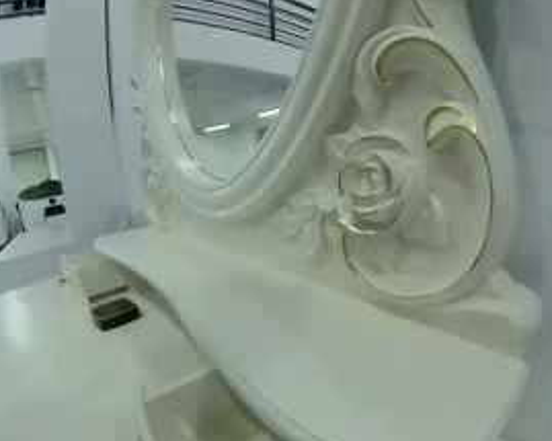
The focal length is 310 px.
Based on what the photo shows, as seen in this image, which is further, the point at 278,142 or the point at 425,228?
the point at 278,142

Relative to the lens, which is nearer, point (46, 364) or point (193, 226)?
point (46, 364)

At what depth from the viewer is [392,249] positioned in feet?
0.719

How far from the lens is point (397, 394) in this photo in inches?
5.43

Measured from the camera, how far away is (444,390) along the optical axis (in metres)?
0.136

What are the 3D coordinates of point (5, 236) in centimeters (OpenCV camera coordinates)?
(-214.7, -0.9, 205.8)

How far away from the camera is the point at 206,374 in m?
0.187

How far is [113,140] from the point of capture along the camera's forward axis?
1.247 metres

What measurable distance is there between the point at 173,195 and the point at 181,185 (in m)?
0.077

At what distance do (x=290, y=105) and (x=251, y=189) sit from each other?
98 millimetres

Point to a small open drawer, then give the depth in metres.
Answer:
(175, 409), 0.176 metres

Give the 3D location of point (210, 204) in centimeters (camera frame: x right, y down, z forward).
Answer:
(-8.6, -2.3, 41.4)

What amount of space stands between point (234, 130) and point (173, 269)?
21.6cm

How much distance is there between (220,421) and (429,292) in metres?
0.177

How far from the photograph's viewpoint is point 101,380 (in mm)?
291

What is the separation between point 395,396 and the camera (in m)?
0.136

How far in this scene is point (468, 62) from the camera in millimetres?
170
